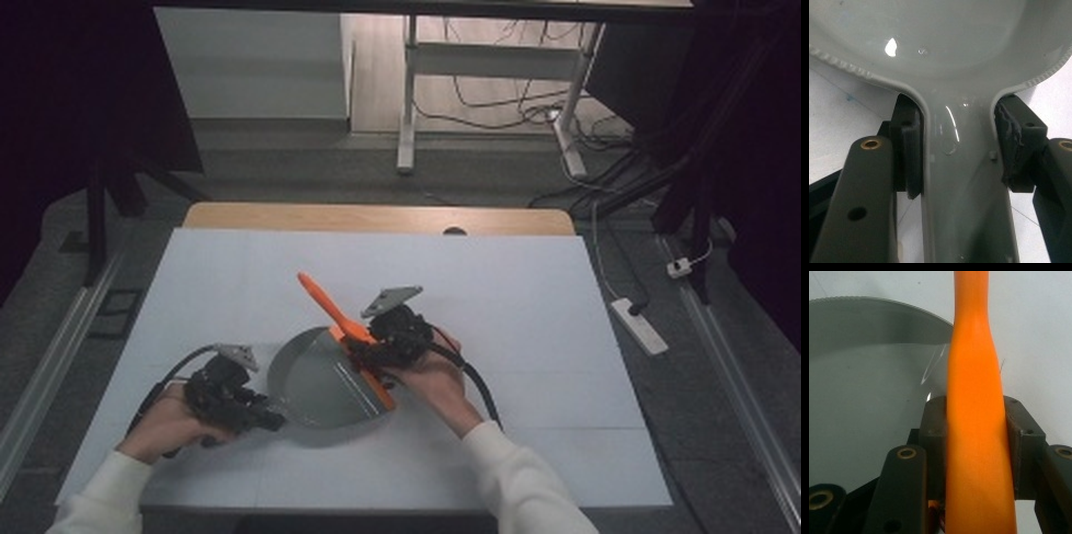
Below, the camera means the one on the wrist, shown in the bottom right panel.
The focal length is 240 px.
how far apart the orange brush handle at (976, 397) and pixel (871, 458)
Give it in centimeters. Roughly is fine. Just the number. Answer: 9
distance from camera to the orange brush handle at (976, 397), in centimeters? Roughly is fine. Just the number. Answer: 9
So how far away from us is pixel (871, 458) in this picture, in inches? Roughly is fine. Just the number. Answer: 6
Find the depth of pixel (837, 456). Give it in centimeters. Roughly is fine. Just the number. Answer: 15
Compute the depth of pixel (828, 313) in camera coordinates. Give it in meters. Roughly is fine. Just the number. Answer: 0.17
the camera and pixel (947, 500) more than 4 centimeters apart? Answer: Yep.
